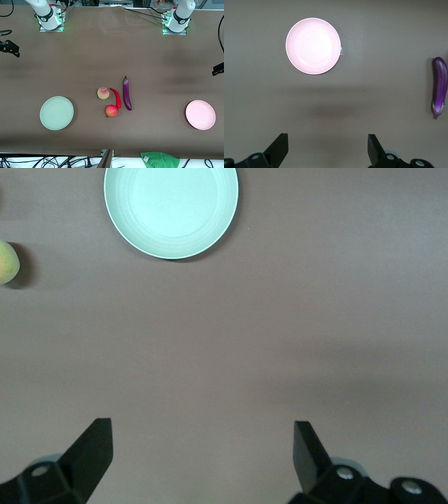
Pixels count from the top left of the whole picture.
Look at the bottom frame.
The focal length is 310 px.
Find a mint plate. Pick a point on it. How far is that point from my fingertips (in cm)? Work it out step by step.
Where the fingertips would meet: pixel (205, 426), depth ~ 16.4 cm
Mint plate: pixel (170, 188), depth ~ 53.5 cm
Forward = object depth - fingertip depth = 53.5 - 16.4 = 37.1 cm
Right of the fingertips ~ -8.6 cm
Down from the fingertips ~ -27.8 cm
Total distance = sqrt(forward**2 + right**2 + down**2) = sqrt(37.1**2 + (-8.6)**2 + (-27.8)**2) = 47.2 cm
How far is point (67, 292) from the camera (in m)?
0.567
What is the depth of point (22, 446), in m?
0.612
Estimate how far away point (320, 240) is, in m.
0.544
